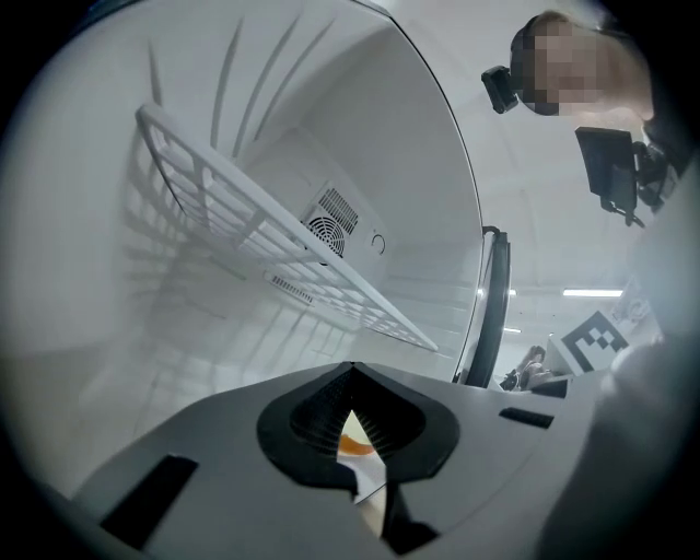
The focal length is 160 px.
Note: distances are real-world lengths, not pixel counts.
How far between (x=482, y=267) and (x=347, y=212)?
28.4 centimetres

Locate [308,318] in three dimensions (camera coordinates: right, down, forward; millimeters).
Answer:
(-70, 62, 275)

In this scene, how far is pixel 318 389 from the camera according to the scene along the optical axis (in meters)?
0.070

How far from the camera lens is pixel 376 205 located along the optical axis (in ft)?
1.077

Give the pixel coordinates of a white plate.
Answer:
(364, 473)

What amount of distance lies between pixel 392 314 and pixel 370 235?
0.258m

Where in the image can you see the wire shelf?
[273,236]

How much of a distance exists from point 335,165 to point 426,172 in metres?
0.161

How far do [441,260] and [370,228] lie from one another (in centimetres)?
16.5

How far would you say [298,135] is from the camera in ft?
0.702

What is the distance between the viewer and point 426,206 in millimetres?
275

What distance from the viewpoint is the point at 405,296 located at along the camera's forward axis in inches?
12.71

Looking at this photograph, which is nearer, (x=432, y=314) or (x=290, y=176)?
(x=290, y=176)

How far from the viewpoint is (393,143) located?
7.77 inches

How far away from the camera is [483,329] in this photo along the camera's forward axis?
22.1cm

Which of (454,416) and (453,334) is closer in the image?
(454,416)

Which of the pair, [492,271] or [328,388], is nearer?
[328,388]

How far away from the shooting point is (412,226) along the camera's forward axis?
0.337 meters

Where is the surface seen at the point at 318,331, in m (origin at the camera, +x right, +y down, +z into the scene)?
(-0.056, 0.090, 0.290)

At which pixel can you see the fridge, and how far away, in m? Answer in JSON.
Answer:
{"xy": [438, 176], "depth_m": 0.214}
